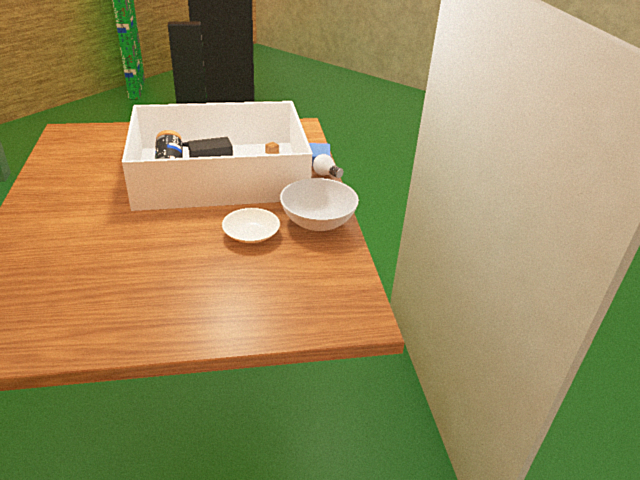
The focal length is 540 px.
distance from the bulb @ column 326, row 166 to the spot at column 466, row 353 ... 64 cm
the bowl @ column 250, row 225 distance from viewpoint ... 116 cm
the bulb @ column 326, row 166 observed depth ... 132 cm
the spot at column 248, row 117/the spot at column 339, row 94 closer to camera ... The spot at column 248, row 117
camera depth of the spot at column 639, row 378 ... 194 cm
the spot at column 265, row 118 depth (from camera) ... 144 cm
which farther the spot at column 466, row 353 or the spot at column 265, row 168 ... The spot at column 466, row 353
